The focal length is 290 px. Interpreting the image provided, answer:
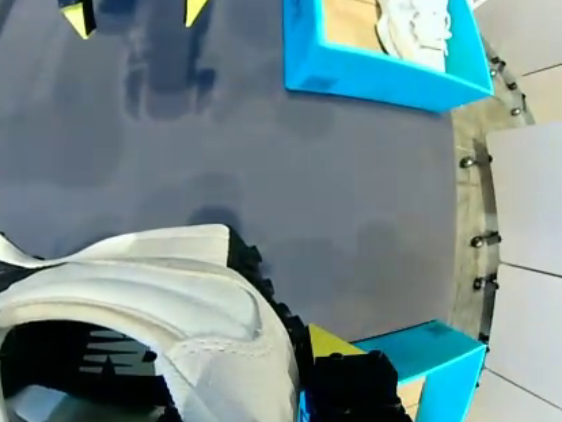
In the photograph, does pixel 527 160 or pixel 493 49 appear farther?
pixel 493 49

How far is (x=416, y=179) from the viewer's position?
0.456 meters

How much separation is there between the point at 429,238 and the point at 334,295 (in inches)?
8.17

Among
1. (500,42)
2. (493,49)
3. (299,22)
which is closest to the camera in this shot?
(299,22)

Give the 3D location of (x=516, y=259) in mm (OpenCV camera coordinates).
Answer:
(1406, 278, 1262)

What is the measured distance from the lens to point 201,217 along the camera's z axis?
0.380 metres

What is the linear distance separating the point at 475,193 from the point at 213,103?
1696mm

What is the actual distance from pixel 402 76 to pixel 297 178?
20.7 centimetres

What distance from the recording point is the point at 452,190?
47.8 centimetres

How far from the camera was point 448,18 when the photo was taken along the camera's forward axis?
1.131 ft

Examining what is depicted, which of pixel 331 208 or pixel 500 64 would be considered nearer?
pixel 331 208

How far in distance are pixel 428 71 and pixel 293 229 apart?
28.9 cm

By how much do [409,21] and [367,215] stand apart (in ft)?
1.124

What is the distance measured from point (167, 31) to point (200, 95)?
130 millimetres

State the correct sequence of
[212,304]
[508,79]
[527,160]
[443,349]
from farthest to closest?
[508,79]
[527,160]
[443,349]
[212,304]

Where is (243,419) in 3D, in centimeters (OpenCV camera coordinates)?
(-1.0, 5.4, 5.9)

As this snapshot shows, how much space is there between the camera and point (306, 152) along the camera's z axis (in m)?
0.410

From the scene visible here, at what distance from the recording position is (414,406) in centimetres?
48.0

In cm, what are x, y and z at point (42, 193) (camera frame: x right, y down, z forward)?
(-36.0, -3.1, 32.0)

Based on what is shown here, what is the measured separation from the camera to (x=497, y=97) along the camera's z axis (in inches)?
60.52

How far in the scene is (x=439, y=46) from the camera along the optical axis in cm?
36.5

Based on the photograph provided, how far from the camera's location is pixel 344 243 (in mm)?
428
